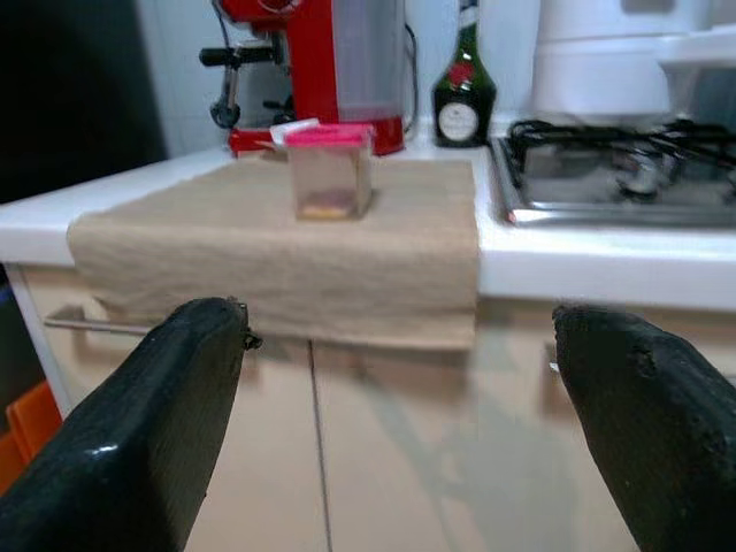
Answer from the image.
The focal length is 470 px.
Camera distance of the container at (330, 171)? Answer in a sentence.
The container at (330, 171) lies at roughly 36.2 centimetres from the camera.
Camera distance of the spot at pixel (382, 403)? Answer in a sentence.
The spot at pixel (382, 403) lies at roughly 40.7 centimetres from the camera.
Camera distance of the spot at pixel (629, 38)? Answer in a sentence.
The spot at pixel (629, 38) lies at roughly 51.3 centimetres from the camera.
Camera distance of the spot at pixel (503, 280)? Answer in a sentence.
The spot at pixel (503, 280) lies at roughly 31.9 centimetres from the camera.
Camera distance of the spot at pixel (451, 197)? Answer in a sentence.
The spot at pixel (451, 197) lies at roughly 43.5 centimetres from the camera.
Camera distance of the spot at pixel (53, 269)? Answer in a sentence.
The spot at pixel (53, 269) lies at roughly 42.3 centimetres from the camera.
